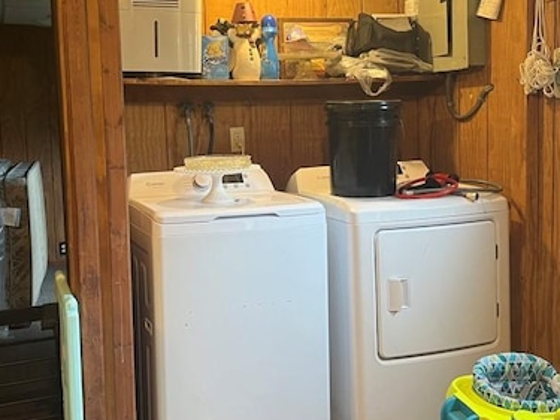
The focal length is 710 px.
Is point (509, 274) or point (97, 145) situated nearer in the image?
point (97, 145)

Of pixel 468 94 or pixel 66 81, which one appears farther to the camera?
pixel 468 94

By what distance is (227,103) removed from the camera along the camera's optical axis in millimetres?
3035

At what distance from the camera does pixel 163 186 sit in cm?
279

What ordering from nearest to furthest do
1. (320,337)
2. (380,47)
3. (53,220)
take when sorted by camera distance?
(320,337) → (380,47) → (53,220)

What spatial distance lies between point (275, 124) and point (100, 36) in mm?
1189

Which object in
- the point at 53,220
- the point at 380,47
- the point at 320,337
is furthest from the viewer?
the point at 53,220

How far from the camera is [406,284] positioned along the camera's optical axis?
8.36 feet

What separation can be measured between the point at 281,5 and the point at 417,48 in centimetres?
62

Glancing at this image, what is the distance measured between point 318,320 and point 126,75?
3.92ft

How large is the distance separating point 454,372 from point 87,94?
1.64m

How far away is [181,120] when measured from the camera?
297cm

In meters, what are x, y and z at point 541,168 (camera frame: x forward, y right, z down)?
(2.68, 0.97, -0.16)

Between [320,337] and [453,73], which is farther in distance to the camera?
[453,73]

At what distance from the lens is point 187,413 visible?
7.59 feet

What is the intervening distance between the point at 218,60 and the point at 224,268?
976 millimetres

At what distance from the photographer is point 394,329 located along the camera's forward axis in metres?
2.56

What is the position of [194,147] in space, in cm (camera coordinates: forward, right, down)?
(301, -37, -27)

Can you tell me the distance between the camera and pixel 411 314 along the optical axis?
101 inches

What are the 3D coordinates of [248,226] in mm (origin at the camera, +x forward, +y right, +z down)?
(2319, -104, 53)

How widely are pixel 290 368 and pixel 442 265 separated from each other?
26.3 inches

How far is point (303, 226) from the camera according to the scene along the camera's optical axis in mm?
2409

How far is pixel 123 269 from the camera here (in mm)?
2195
